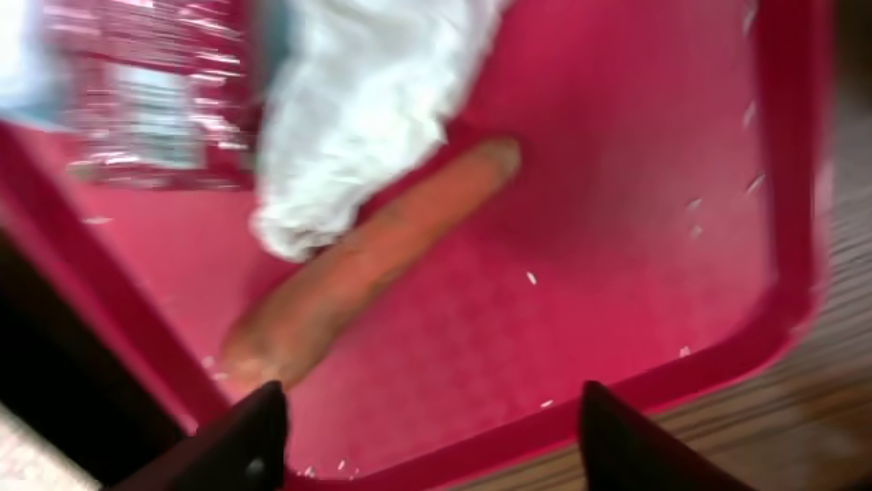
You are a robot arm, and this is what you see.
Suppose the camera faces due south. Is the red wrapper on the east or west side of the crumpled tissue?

east

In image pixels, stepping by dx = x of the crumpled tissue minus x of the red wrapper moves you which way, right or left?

right

